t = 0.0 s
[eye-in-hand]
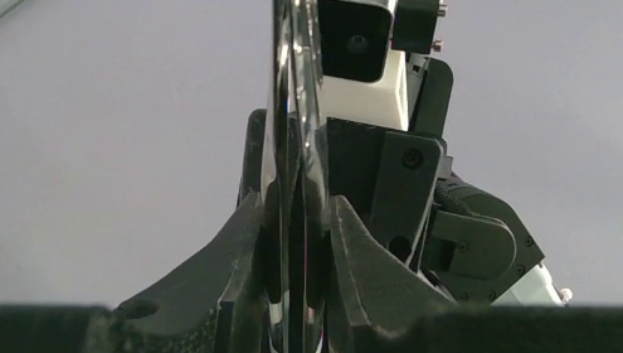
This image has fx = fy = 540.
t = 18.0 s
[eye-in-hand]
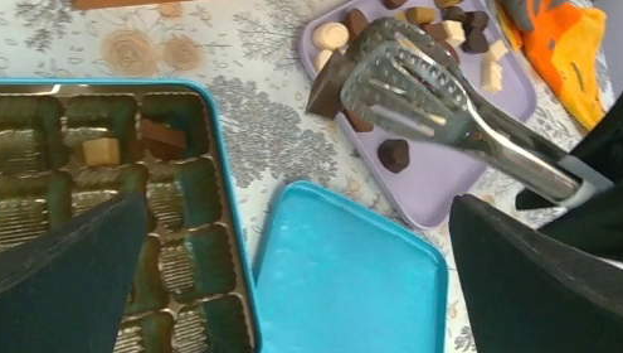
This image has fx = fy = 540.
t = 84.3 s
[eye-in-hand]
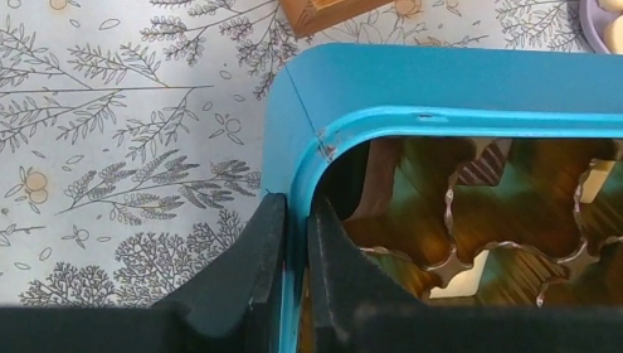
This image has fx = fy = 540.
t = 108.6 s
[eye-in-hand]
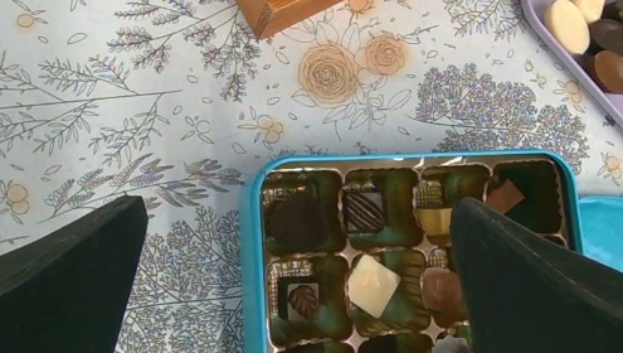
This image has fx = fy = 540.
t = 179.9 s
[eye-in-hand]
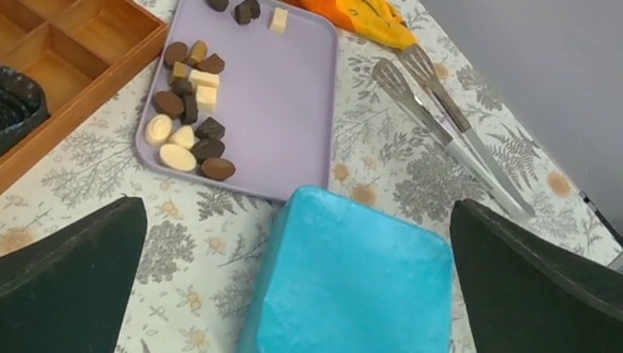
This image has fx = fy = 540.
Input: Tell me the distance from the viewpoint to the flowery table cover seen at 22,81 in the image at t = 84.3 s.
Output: 0.278 meters
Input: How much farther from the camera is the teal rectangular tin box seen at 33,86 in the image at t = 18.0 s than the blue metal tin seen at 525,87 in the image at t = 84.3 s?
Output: 0.138 meters
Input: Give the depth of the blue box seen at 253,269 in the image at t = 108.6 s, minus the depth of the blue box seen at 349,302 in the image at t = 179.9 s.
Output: -0.238 meters
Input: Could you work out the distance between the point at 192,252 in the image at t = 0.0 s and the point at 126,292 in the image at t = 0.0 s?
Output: 0.102 meters
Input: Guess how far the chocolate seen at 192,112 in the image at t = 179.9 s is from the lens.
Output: 0.595 meters
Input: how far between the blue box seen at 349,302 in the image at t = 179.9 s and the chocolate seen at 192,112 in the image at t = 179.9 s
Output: 0.264 meters
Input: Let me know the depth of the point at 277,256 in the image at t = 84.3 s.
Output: 0.102 meters
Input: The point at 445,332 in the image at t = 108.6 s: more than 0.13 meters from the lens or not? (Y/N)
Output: Y
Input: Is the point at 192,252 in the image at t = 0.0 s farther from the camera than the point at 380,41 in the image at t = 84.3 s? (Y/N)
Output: Y
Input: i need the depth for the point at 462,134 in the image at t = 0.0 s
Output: 0.734 meters
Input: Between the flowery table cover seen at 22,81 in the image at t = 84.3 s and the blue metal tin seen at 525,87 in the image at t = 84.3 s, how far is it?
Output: 0.250 meters
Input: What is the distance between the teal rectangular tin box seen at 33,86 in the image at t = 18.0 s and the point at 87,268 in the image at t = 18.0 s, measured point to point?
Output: 0.212 meters
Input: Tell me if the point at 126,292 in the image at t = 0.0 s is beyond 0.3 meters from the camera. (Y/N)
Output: Y
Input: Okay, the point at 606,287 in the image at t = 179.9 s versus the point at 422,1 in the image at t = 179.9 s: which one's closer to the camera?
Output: the point at 606,287 in the image at t = 179.9 s
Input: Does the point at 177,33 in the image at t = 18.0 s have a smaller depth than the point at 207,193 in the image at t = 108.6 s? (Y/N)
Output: N
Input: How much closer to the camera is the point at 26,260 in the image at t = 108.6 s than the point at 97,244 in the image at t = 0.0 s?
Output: 0.638 meters
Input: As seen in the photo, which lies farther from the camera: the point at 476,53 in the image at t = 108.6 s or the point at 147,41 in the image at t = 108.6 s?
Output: the point at 476,53 in the image at t = 108.6 s
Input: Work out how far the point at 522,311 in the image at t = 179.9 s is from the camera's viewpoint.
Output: 0.102 meters
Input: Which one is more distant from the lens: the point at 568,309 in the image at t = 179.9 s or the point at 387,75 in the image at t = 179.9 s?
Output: the point at 387,75 in the image at t = 179.9 s
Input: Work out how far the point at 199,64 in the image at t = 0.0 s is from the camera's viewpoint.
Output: 0.761 meters
